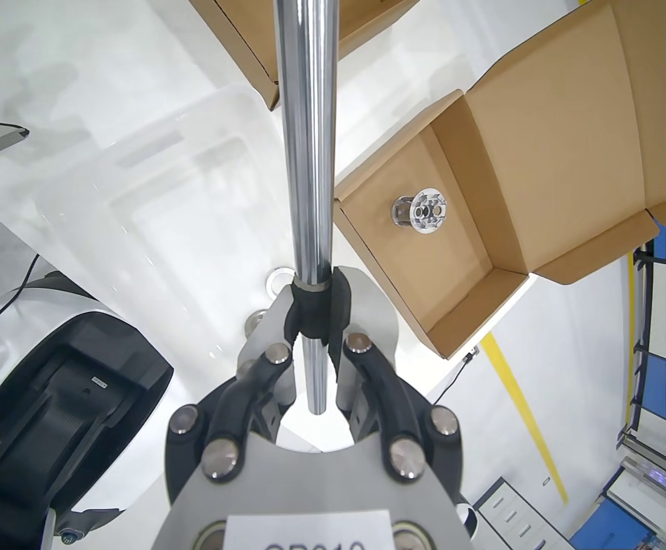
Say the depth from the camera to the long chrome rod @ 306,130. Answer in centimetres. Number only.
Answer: 7.2
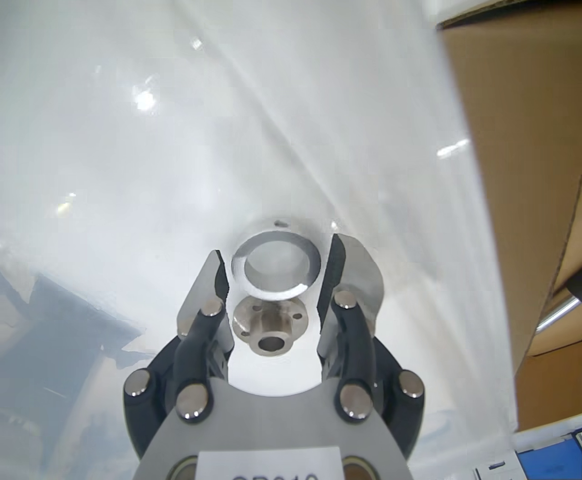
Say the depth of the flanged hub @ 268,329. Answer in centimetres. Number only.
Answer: 15.1
